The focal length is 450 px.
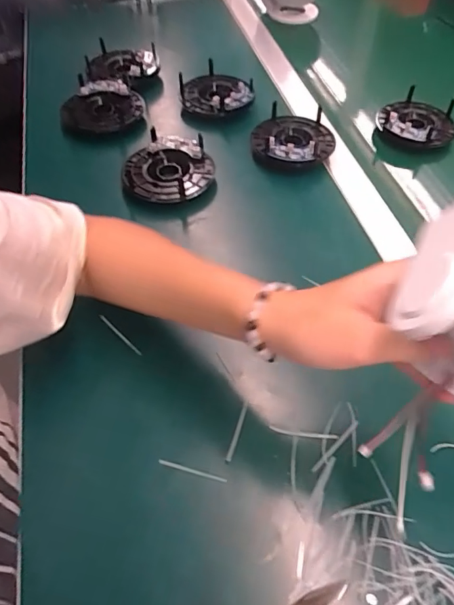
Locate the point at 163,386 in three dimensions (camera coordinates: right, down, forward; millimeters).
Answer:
(-51, 69, 384)

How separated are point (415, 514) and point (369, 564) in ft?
0.152

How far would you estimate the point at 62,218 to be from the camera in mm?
339

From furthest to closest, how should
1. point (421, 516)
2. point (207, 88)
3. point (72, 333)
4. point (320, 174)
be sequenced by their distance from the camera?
1. point (207, 88)
2. point (320, 174)
3. point (72, 333)
4. point (421, 516)

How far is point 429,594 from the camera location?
285mm

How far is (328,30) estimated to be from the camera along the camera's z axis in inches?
38.18

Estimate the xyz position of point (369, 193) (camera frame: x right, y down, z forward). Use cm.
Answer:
(17.8, -13.6, 54.3)

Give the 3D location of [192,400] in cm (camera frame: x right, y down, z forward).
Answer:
(-2.7, 8.0, 37.8)

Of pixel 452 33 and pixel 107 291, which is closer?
pixel 107 291

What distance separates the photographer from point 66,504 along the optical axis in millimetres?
336

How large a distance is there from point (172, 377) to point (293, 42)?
0.708 metres

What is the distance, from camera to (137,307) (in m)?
0.353

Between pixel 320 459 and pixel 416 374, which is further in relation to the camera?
pixel 320 459

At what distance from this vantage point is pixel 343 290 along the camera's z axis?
0.225 meters

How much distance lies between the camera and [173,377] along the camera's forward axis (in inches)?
15.33

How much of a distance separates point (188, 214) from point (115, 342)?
0.556 feet

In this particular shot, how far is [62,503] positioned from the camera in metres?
0.336

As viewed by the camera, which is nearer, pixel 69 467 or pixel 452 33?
pixel 69 467

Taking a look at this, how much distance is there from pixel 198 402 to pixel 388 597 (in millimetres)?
187

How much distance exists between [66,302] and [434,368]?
256 millimetres

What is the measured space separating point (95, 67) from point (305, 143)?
1.126ft

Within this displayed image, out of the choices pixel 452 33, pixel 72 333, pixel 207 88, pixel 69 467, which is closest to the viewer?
pixel 69 467

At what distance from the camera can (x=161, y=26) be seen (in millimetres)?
819
